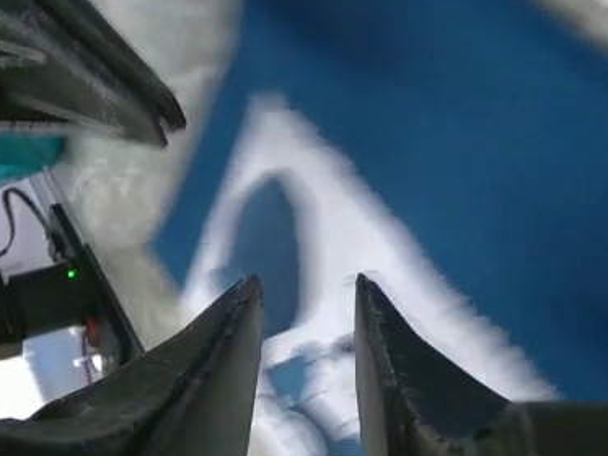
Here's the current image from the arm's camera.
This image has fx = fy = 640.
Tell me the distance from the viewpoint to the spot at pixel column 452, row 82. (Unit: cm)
Roughly 16.8 centimetres from the viewpoint.
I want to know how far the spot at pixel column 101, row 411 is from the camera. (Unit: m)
Roughly 0.075 metres from the viewpoint.
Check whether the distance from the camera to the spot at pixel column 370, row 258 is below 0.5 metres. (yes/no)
Yes.
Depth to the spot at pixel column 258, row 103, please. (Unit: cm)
23.9 centimetres.
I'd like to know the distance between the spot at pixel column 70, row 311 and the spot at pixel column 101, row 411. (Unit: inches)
About 21.9 inches.
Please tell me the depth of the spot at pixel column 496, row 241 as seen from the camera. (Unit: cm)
It's about 16.5 centimetres away.
